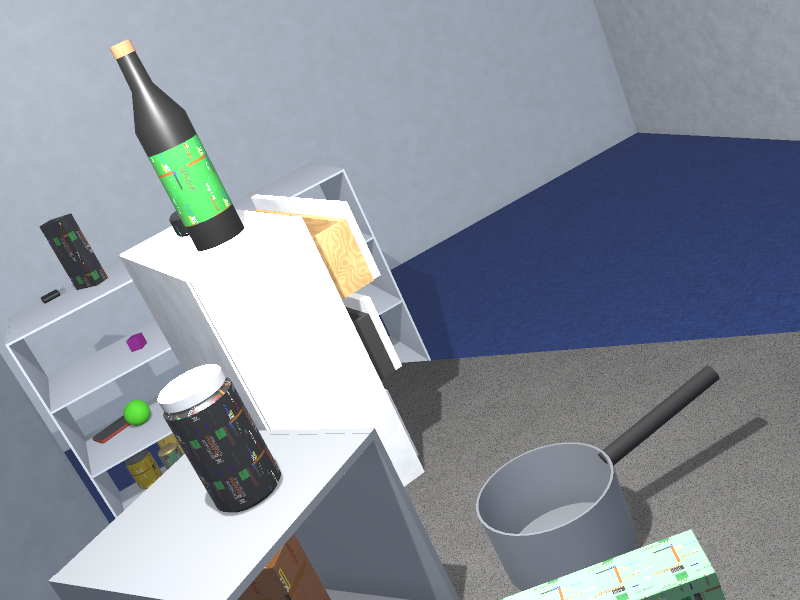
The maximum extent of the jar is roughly 15.6 cm.
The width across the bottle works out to 7.3 cm.
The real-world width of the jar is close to 7.5 cm.
